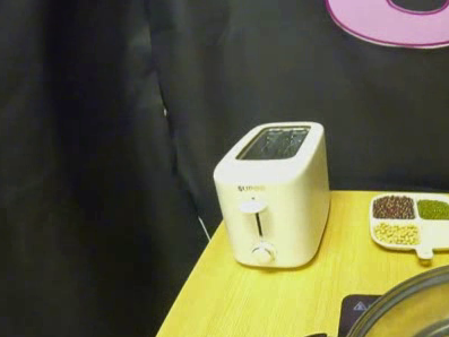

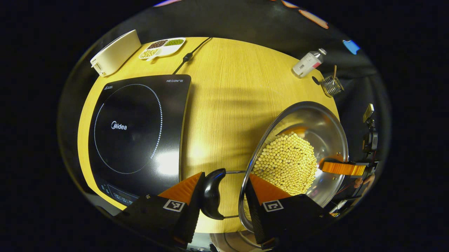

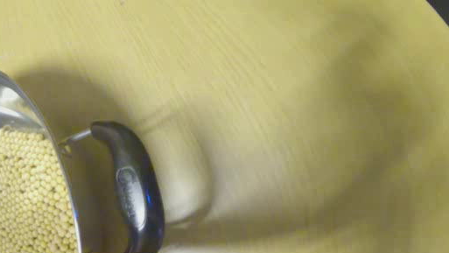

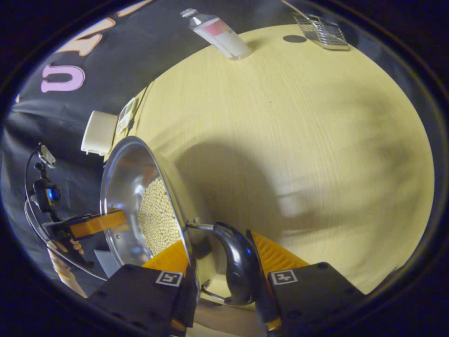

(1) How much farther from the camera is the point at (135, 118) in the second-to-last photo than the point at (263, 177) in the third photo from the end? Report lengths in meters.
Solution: 0.029 m
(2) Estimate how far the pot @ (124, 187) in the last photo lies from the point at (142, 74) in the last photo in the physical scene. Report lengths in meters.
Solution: around 0.511 m
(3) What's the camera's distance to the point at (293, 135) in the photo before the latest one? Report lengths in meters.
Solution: around 0.187 m
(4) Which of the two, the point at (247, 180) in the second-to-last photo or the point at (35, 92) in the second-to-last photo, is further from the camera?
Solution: the point at (35, 92) in the second-to-last photo
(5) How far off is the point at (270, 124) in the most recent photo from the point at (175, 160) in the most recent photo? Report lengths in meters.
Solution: around 0.195 m
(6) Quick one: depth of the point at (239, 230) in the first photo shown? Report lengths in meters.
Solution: around 0.489 m
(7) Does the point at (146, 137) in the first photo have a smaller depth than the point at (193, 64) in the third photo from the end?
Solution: no
